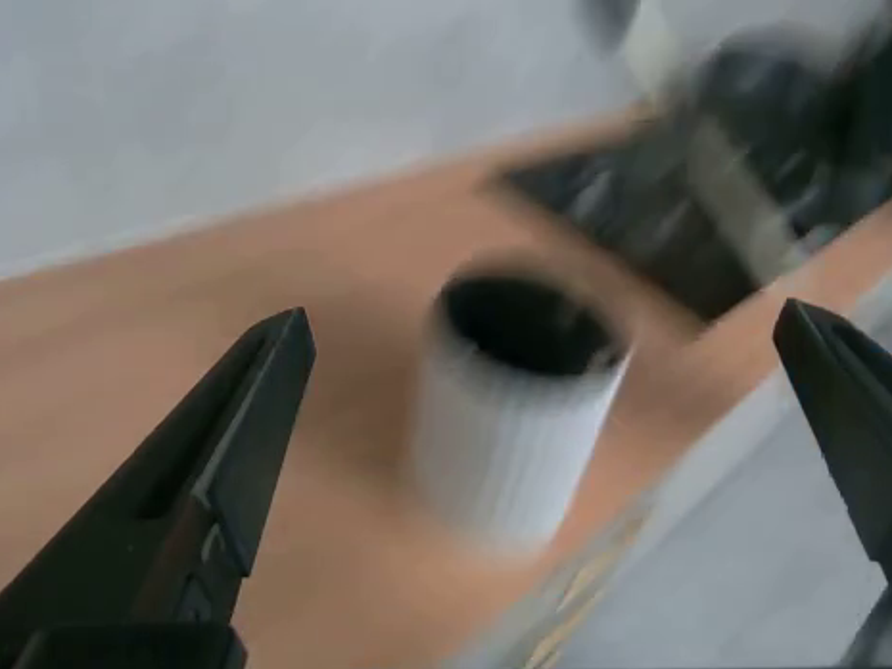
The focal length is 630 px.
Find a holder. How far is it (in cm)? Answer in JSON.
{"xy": [507, 441], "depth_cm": 41.5}
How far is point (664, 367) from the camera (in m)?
0.720
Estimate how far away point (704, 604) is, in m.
1.426
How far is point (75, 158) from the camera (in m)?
0.645
